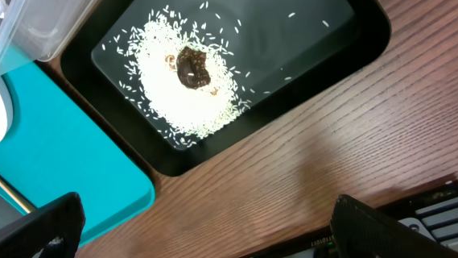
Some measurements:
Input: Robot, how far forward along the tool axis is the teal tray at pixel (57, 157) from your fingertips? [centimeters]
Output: Approx. 26.9 centimeters.
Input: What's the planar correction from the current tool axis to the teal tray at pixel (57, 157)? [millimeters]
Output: The in-plane displacement from the gripper axis to the teal tray at pixel (57, 157) amounts to 237 millimeters to the left and 165 millimeters down.
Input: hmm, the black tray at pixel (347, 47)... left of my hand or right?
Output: I'm going with right.
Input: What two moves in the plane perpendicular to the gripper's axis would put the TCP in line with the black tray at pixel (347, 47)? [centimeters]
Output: To line the gripper up with the black tray at pixel (347, 47) in its own frame, it should move 12.8 centimeters to the right and 2.6 centimeters up.
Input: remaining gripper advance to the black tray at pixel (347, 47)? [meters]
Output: The black tray at pixel (347, 47) is 0.170 meters ahead.
